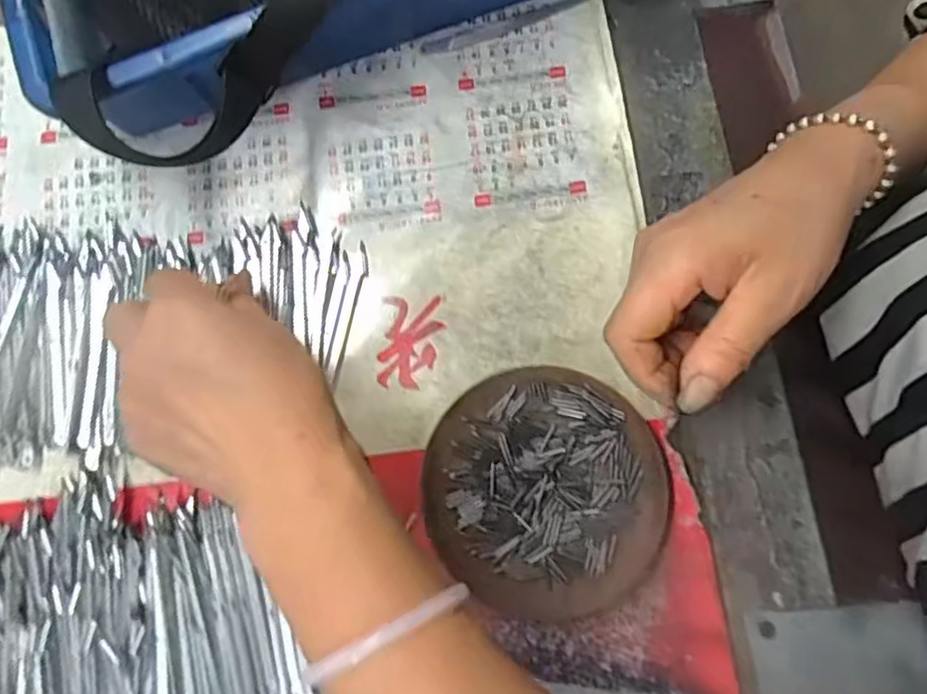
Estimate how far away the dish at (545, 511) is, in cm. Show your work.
Edges: (545, 366), (545, 625)
Real size ≈ 13.2 cm
Apparent size = 625 - 366 = 259 px
Focal length ≈ 650 px
Distance from the camera = focal length * real size / apparent size = 650 * 13.2 / 259 = 33.1 cm
